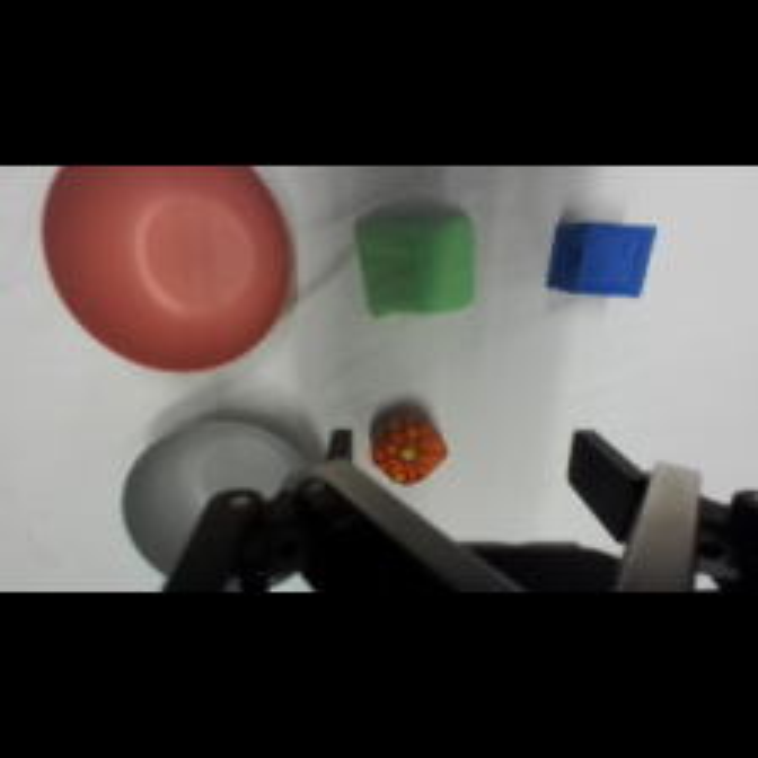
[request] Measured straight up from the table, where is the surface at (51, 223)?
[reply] 5.6 centimeters
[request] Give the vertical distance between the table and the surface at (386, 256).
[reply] 2.4 centimeters
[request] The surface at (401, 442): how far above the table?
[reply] 4.9 centimeters
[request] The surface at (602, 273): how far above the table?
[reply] 5.3 centimeters
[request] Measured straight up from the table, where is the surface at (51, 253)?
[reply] 5.7 centimeters
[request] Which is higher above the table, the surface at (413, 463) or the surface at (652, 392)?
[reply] the surface at (413, 463)
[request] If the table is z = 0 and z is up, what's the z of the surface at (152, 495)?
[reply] 3.3 centimeters
